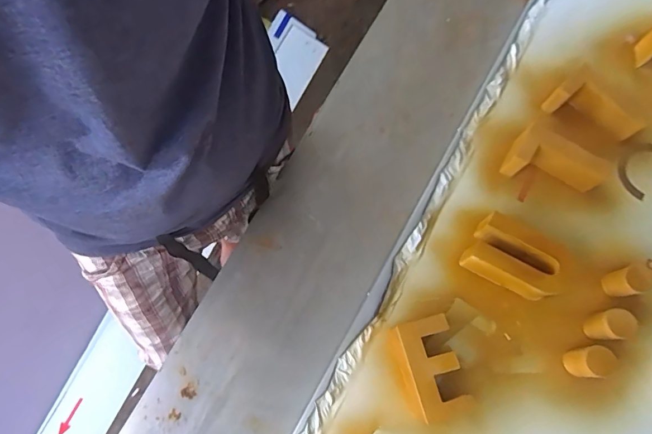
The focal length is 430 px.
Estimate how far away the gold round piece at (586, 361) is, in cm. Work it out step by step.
Endpoints: (561, 361), (617, 361)
Physical span ≈ 6.4 cm
Span in pixels = 617 - 561 = 56 px
Distance = focal length × physical span / span in pixels = 430 × 6.4 / 56 = 49.1 cm
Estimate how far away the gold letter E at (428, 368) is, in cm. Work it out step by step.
Endpoints: (413, 320), (446, 420)
Physical span ≈ 12.1 cm
Span in pixels = √((446 - 413)² + (420 - 320)²) = 105 px
Distance = focal length × physical span / span in pixels = 430 × 12.1 / 105 = 49.6 cm
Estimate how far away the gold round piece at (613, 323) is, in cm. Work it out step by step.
Endpoints: (582, 325), (638, 323)
Physical span ≈ 6.4 cm
Span in pixels = √((638 - 582)² + (325 - 323)²) = 56 px
Distance = focal length × physical span / span in pixels = 430 × 6.4 / 56 = 49.1 cm
